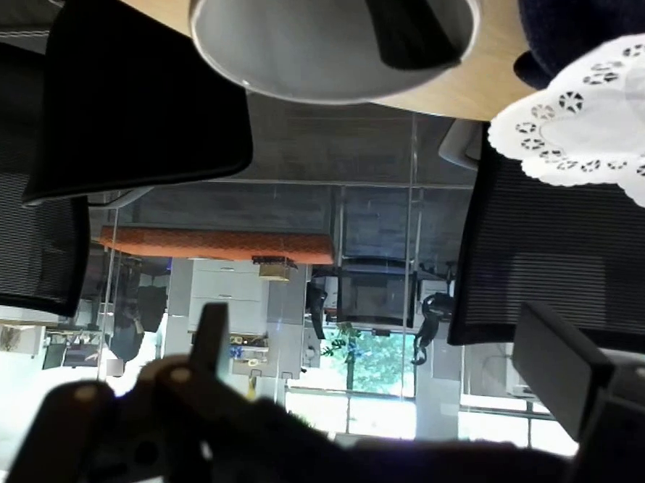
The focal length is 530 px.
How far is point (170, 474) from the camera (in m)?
0.116
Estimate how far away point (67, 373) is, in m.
4.613
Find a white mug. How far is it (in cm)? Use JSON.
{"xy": [296, 49], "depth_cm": 19.8}
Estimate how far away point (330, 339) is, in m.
4.762
